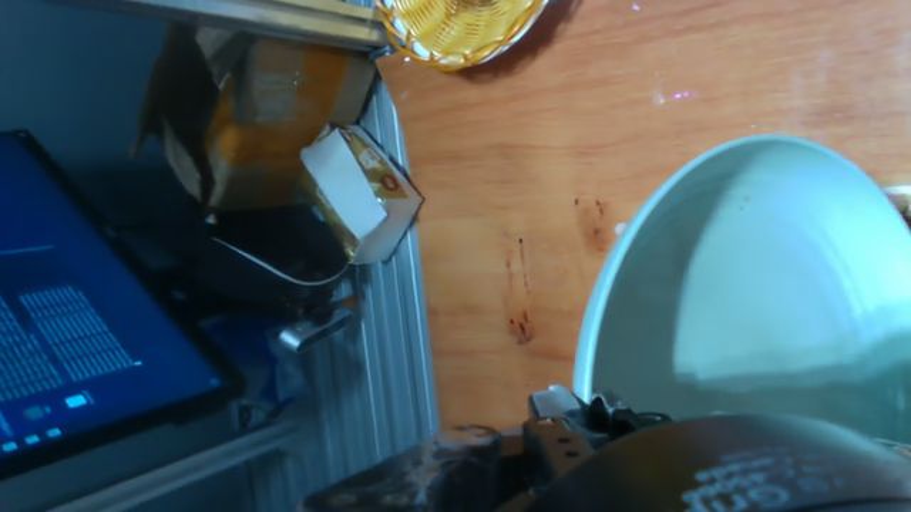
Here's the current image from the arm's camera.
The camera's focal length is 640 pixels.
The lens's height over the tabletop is 18.2 in.
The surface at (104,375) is 10.3 in above the tabletop.
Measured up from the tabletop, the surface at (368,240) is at 2.1 in.
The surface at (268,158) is 3.6 in above the tabletop.
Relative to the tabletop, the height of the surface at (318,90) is 2.6 in.
